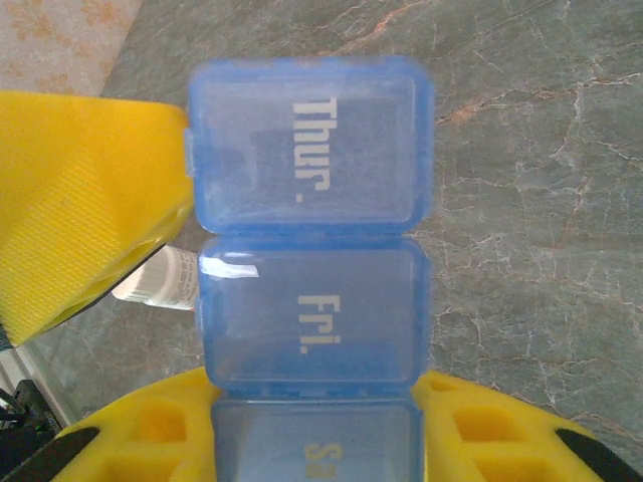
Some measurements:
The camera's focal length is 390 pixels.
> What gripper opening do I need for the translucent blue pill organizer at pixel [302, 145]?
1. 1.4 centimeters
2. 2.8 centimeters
2
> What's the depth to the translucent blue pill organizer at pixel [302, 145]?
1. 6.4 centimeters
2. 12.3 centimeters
1
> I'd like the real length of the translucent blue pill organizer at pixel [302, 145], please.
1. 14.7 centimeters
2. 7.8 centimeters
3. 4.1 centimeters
3
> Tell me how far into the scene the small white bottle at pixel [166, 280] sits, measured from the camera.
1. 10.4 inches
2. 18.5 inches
1
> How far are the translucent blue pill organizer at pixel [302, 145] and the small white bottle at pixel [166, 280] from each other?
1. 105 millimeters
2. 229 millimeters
2
